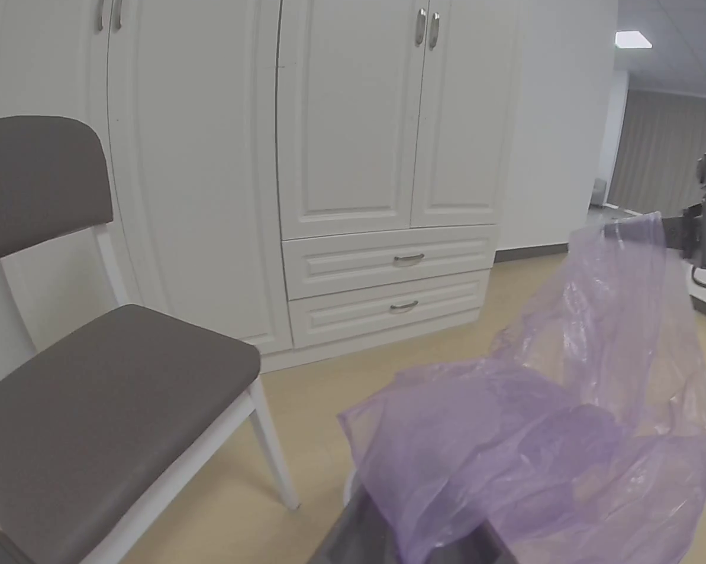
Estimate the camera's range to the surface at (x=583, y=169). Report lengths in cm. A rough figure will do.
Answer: The estimated depth of the surface at (x=583, y=169) from the camera is 186 cm.
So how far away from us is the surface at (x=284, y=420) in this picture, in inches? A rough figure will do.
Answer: Relative to the camera, the surface at (x=284, y=420) sits at a depth of 33 in.
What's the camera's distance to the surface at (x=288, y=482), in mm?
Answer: From where the picture was taken, the surface at (x=288, y=482) is about 543 mm away.
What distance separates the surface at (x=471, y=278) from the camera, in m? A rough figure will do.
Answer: Seen from the camera, the surface at (x=471, y=278) lies at a depth of 1.14 m.
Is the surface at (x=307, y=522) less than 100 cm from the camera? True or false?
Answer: true
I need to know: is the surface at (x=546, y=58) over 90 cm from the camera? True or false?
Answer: true
